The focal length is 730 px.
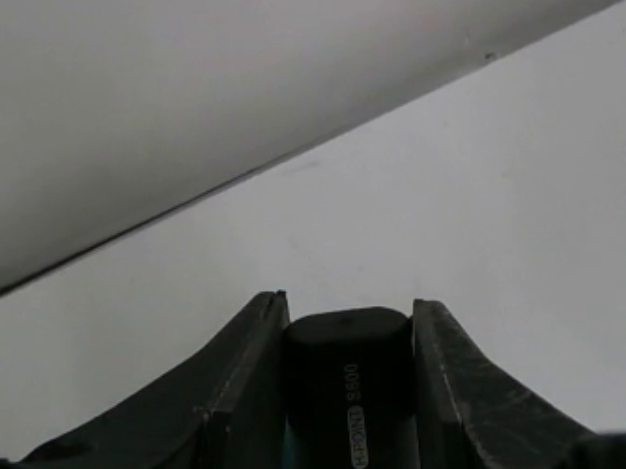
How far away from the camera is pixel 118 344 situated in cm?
38.7

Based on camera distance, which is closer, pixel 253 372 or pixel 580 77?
pixel 253 372

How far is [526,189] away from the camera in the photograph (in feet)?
1.19

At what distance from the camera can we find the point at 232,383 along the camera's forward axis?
9.7 centimetres

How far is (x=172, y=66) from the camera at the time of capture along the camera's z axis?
14.18 inches

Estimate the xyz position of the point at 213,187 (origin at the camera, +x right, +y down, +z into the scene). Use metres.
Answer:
(-0.059, -0.028, 0.454)

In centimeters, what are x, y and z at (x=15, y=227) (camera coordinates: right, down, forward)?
(-16.6, -0.4, 42.6)

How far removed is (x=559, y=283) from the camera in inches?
13.54

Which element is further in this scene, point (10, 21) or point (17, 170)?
point (17, 170)

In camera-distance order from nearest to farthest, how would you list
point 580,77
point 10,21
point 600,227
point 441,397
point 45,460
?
point 45,460 < point 441,397 < point 10,21 < point 600,227 < point 580,77

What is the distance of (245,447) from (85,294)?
13.00 inches

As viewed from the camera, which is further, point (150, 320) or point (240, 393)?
point (150, 320)

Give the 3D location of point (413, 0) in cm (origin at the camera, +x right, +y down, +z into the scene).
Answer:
(5.3, -12.2, 38.0)

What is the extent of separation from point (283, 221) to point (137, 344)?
0.10 m

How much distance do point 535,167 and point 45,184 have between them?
10.17 inches

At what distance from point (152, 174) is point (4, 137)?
0.286ft

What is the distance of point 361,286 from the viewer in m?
0.37

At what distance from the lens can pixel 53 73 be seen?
1.108 feet

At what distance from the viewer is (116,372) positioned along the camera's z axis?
382mm

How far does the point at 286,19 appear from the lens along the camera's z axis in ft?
1.18

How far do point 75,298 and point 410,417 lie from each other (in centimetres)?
30.3

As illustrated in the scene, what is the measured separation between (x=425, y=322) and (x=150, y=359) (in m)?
0.28

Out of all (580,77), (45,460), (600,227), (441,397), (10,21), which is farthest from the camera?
(580,77)
